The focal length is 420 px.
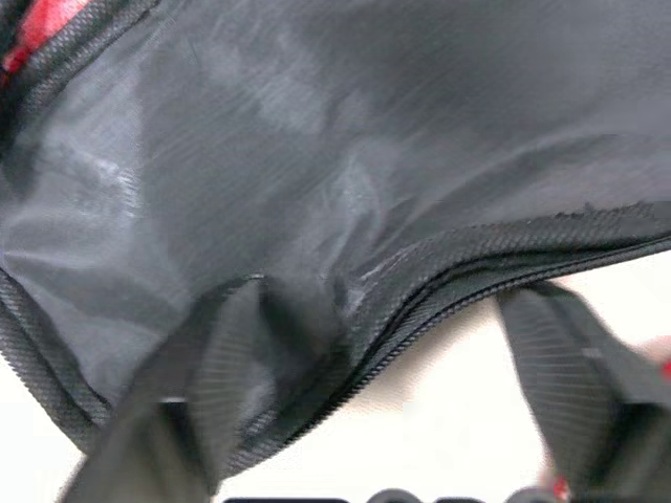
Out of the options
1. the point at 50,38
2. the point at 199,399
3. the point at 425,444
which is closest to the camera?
the point at 199,399

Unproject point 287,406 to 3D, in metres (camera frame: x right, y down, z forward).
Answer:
(-0.011, 0.039, 0.104)

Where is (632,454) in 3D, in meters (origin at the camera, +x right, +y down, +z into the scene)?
(0.047, 0.031, 0.063)

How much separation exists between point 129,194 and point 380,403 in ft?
0.300

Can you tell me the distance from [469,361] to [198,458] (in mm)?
88

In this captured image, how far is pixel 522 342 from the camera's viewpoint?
8.8cm

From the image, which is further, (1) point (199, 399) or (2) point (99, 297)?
(2) point (99, 297)

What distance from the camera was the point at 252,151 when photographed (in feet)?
0.334

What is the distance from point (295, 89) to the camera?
102 millimetres

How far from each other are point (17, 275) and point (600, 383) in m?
0.128

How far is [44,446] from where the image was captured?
11.1 centimetres

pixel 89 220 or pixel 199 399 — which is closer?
pixel 199 399

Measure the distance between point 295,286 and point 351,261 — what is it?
0.016 meters

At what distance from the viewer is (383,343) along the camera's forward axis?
0.102 m

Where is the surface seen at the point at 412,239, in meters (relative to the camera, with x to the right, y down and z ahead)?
(0.021, -0.003, 0.103)

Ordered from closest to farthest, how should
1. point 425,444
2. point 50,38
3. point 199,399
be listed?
point 199,399 < point 50,38 < point 425,444

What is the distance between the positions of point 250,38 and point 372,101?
3.3cm

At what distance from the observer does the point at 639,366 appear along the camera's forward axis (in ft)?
0.213

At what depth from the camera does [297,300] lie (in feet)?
0.343

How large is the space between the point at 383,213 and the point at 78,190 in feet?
0.251

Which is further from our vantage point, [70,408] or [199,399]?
[70,408]

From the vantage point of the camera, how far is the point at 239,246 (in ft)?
0.338

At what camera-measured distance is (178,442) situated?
6.4 centimetres
